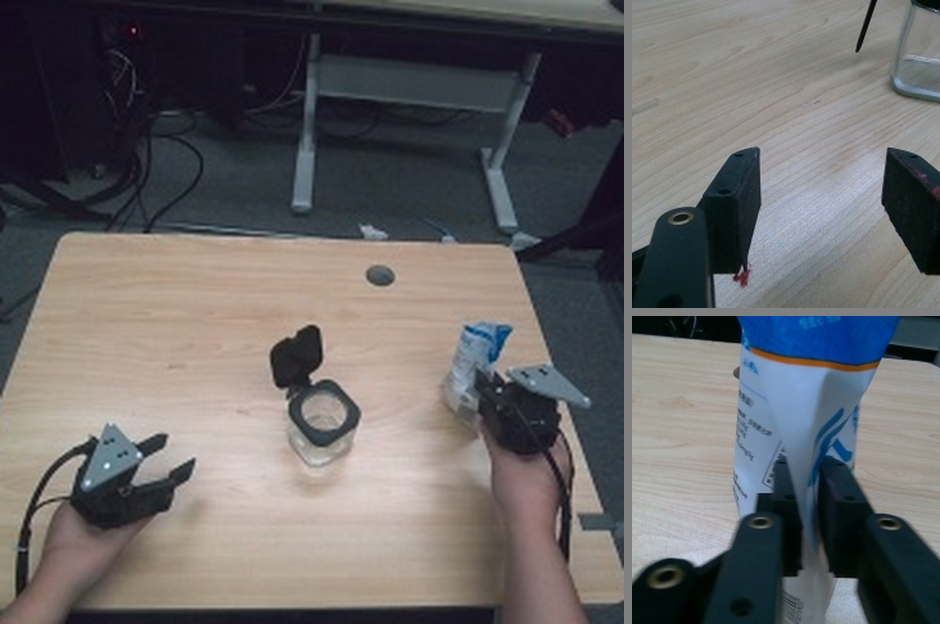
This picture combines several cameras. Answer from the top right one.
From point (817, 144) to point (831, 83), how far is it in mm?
73

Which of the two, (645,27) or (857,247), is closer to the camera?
(857,247)

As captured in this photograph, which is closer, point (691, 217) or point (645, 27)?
point (691, 217)

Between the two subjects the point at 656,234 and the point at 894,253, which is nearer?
the point at 656,234

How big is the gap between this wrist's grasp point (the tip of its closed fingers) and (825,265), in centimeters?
4.8

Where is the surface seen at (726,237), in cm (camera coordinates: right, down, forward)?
(-1.5, 2.2, 7.3)

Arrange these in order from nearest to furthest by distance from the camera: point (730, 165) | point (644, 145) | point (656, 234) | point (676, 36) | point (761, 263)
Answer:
1. point (656, 234)
2. point (730, 165)
3. point (761, 263)
4. point (644, 145)
5. point (676, 36)

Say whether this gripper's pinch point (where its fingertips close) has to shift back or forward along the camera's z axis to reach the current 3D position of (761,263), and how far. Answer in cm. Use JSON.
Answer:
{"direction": "forward", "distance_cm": 1.8}

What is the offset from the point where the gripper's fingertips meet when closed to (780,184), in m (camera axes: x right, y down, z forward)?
(-0.017, 0.010, 0.050)

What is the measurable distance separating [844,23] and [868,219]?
25.5 cm

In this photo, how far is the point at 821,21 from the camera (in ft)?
1.059

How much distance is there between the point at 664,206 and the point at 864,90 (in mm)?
170

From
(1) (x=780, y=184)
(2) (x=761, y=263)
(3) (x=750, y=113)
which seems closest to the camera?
(2) (x=761, y=263)

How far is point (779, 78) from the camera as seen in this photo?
23.9 cm

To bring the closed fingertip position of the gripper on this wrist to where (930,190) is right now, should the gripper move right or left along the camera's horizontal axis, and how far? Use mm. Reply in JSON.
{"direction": "right", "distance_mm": 24}

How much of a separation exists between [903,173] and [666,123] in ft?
0.555

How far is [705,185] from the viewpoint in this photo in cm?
16.3

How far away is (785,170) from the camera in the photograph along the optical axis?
17.0 centimetres

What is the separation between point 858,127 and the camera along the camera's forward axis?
0.196 m

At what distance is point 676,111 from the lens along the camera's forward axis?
0.210m

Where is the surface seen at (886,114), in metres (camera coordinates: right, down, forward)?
(0.075, -0.029, 0.205)

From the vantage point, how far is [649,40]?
290mm

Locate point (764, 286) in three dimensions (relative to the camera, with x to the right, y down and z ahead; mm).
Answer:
(-9, 59, 124)

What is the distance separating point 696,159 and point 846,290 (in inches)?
4.50

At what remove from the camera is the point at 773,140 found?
0.616 ft

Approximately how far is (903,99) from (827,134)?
0.076 meters

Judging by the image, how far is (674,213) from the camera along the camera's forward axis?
2.72 inches
